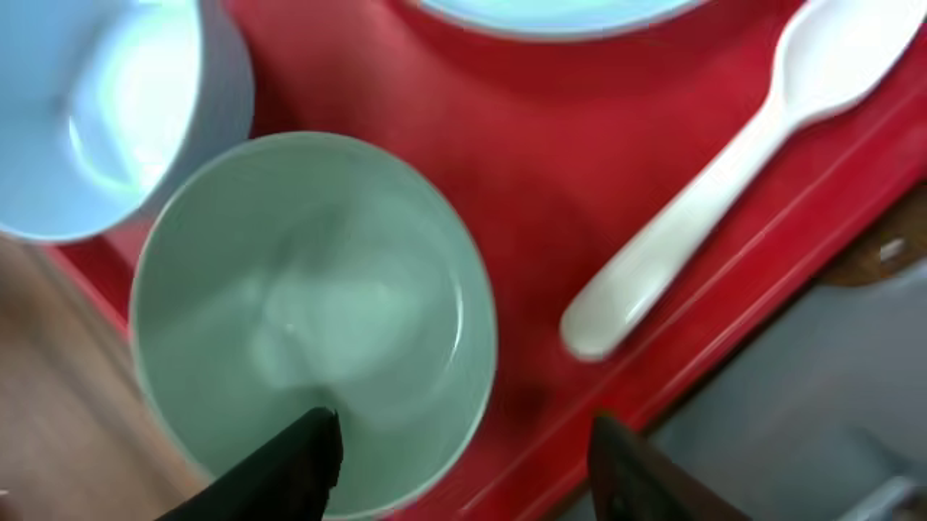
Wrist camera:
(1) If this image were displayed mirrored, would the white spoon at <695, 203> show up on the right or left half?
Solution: left
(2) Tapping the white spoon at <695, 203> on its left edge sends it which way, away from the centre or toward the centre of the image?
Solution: away from the centre
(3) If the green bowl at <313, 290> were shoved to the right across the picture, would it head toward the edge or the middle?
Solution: the middle
